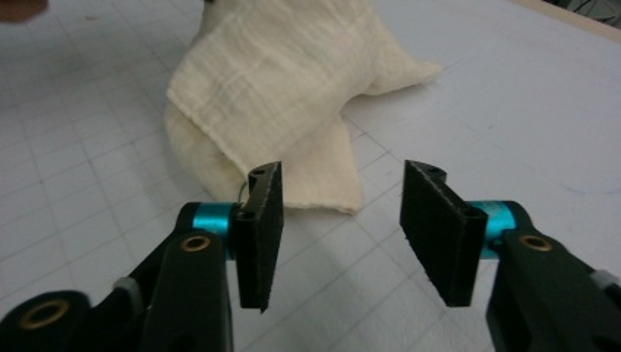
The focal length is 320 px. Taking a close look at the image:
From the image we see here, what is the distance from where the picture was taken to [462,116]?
21.2cm

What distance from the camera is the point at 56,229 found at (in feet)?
0.497

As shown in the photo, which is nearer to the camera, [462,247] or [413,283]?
[462,247]

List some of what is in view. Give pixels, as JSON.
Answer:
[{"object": "cloth", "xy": [270, 81]}]

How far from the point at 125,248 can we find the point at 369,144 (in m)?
0.140

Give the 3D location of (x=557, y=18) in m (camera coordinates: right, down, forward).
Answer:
(0.242, -0.154, 0.310)

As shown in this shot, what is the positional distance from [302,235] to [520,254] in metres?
0.101

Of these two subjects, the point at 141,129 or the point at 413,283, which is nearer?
the point at 413,283

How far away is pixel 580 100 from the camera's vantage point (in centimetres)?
22.6

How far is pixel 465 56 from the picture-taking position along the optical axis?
25.9 centimetres

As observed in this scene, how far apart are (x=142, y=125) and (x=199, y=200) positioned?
74 millimetres

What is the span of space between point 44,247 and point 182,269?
0.130 m

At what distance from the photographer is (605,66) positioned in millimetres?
255

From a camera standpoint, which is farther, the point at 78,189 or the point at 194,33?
the point at 194,33

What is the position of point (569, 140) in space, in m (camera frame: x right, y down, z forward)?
(0.164, -0.022, 0.200)

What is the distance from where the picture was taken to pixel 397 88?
0.221 meters

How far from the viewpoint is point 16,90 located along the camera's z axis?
217 millimetres

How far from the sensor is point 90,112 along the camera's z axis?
0.204 m
